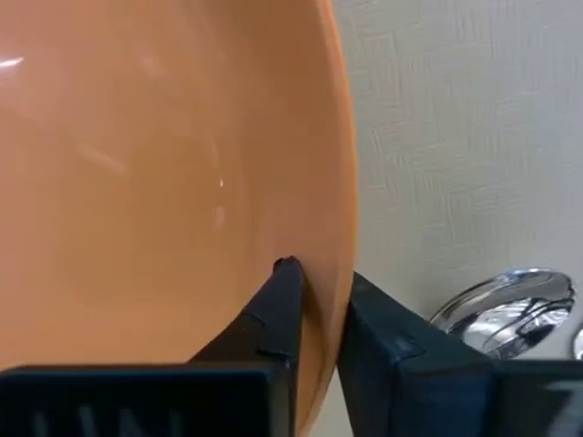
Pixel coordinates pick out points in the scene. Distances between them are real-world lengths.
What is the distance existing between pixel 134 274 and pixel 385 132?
97mm

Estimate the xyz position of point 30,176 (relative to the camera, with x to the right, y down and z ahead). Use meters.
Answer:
(-0.087, -0.014, 0.129)

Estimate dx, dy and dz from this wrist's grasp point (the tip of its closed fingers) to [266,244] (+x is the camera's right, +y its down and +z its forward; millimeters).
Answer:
(-17, -10, 15)

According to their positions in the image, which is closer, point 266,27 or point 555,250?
point 266,27

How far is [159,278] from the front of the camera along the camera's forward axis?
136mm

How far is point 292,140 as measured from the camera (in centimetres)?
10.8

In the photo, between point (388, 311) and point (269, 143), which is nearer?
point (388, 311)

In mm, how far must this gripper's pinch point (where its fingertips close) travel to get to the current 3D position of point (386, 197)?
37

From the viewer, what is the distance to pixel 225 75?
117 millimetres

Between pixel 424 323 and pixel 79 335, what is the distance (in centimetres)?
12.5

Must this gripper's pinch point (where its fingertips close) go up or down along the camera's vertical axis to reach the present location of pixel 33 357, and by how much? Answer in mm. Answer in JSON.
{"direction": "down", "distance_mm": 34}

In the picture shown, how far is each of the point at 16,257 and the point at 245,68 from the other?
0.104 meters

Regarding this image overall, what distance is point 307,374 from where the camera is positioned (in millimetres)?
89

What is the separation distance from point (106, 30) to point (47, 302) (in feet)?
0.313

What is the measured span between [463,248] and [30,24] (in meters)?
0.152

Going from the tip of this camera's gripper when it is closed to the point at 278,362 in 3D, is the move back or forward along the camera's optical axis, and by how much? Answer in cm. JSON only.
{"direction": "back", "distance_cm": 5.2}

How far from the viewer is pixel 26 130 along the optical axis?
0.412 feet

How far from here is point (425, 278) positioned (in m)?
0.135

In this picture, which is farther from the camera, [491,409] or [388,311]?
[388,311]

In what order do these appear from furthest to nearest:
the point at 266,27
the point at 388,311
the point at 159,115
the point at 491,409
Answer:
the point at 159,115 → the point at 266,27 → the point at 388,311 → the point at 491,409

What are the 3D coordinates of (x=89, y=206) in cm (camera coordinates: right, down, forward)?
(-6.8, -0.4, 13.2)

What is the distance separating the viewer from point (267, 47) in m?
0.104

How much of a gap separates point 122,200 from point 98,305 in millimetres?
40

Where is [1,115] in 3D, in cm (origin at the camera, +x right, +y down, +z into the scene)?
(-9.3, -3.3, 12.5)

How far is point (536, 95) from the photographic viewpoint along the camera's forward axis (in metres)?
0.114

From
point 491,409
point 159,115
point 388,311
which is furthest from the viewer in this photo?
point 159,115

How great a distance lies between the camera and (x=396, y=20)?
0.109 meters
